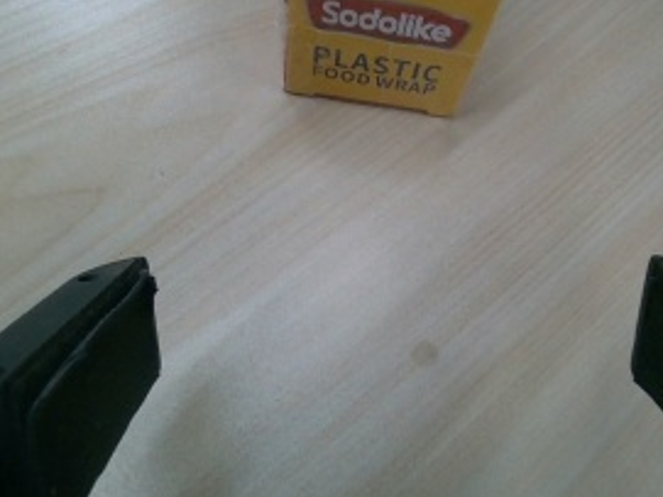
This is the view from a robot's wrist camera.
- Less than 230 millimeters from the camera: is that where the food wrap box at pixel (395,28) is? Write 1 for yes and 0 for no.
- 1
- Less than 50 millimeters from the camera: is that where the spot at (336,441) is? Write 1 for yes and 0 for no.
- 0
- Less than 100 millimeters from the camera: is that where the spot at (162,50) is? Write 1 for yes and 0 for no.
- 0
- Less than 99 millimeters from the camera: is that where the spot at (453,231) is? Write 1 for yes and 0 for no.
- 0
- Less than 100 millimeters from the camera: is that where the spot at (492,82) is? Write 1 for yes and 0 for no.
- 0
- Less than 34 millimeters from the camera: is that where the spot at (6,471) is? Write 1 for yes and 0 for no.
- 0
